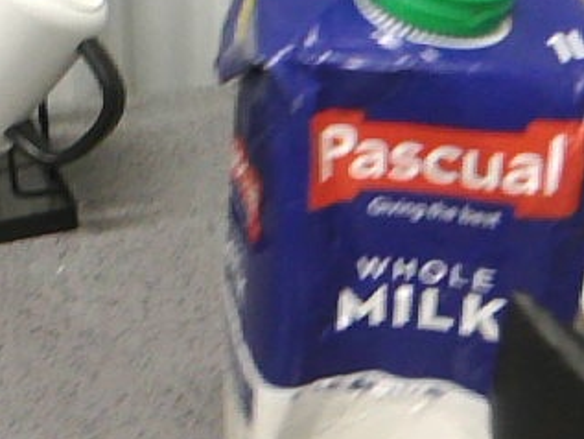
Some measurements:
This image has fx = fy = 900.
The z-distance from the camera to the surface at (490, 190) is 18.0 centimeters.
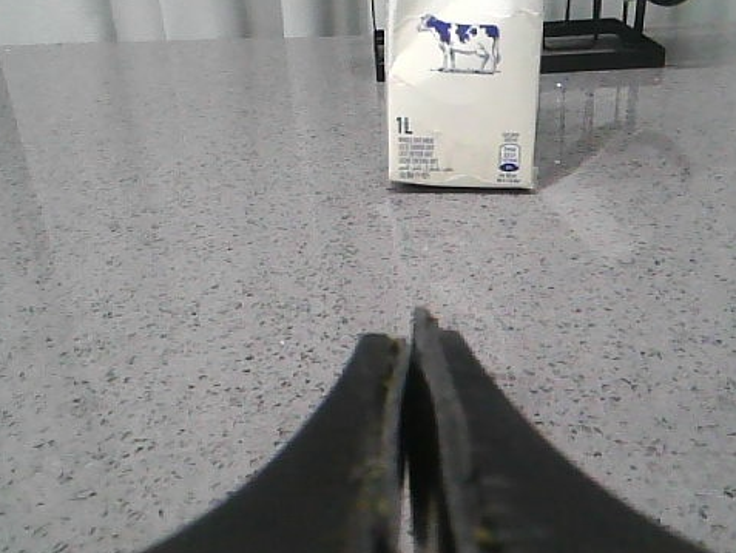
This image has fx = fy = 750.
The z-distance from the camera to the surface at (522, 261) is 31.4 centimeters.
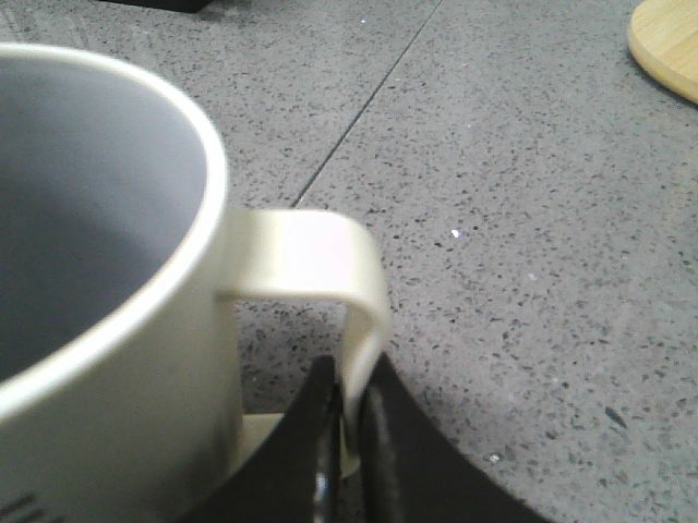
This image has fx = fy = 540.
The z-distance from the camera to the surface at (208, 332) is 7.7 centimeters.
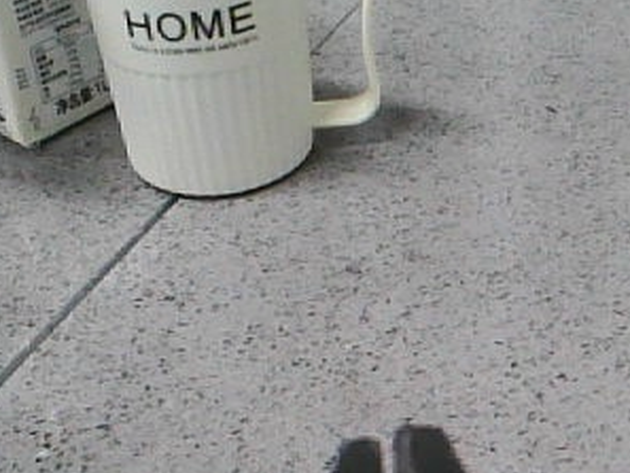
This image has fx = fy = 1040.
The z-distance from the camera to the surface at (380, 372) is 32.1 centimeters.
